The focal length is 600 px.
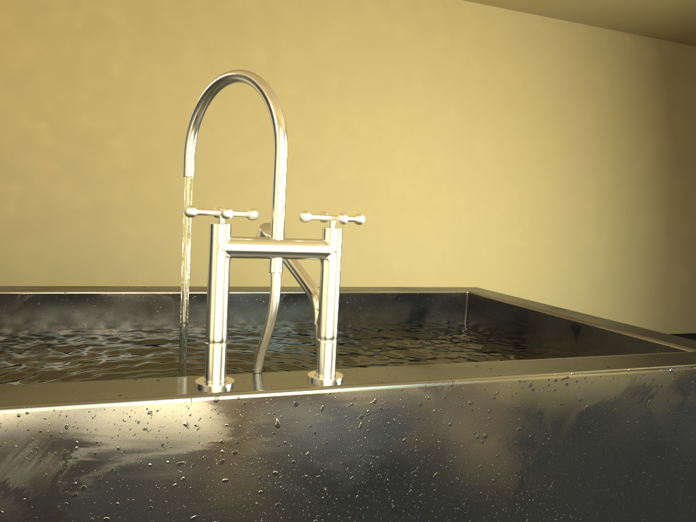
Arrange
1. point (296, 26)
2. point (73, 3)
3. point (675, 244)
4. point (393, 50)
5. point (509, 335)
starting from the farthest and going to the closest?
point (675, 244) > point (393, 50) > point (296, 26) > point (73, 3) > point (509, 335)

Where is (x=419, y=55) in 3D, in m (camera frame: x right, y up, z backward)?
(0.53, 1.48, -4.54)

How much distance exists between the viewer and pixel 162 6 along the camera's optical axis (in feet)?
12.7

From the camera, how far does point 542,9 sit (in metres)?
4.75

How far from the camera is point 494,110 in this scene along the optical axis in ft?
15.8

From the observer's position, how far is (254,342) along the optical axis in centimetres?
161

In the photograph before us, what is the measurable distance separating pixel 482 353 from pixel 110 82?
3.16m

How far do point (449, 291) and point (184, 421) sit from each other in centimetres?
137

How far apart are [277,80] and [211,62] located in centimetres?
46

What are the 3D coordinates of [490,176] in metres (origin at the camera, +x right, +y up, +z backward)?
(1.14, 0.61, -4.84)

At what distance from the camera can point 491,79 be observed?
4.77 meters

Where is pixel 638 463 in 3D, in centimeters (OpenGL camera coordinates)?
(52, -38, -108)

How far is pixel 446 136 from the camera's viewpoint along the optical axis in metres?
4.67

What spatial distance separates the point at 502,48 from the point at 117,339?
4.13m

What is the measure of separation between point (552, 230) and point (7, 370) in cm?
458

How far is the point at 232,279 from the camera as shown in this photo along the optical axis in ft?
13.7

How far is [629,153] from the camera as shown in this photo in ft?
17.5

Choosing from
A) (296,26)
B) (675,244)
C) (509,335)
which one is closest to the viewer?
(509,335)

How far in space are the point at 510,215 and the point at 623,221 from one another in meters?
1.20

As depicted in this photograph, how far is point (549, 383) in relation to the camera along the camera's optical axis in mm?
995

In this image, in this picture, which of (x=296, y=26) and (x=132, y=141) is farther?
(x=296, y=26)

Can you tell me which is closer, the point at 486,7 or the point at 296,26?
the point at 296,26

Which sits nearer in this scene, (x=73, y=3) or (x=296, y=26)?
(x=73, y=3)
